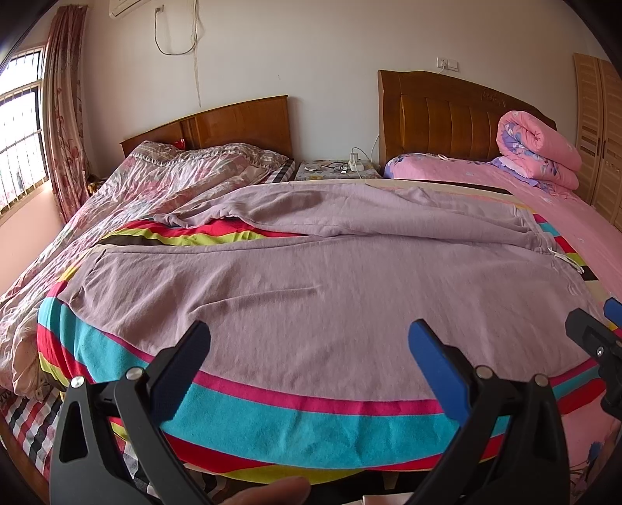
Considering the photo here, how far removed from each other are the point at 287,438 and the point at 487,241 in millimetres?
391

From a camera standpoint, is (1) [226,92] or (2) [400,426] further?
(1) [226,92]

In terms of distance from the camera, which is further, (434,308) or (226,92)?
(226,92)

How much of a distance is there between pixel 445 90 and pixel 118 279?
1832 millimetres

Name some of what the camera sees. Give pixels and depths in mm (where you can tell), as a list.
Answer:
- striped blanket (296,424): 159 mm
- rolled pink duvet (537,150)
- floral quilt (156,187): 1228 mm

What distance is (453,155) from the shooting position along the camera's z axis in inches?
50.87

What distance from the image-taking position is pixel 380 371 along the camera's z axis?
192 millimetres

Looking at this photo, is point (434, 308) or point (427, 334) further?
point (434, 308)

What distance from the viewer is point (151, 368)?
0.066 m

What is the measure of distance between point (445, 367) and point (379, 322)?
16.8 centimetres

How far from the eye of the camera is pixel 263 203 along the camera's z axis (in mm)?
474

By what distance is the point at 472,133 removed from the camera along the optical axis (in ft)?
3.908

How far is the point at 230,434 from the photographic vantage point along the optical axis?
0.150 m

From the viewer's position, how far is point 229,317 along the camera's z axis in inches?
9.99

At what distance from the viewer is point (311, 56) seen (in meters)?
1.153

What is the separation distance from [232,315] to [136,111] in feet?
7.016

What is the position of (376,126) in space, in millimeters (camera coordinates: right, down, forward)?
(448, -874, 1415)

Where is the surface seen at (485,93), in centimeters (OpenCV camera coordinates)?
(125.2, -115.8, 106.0)
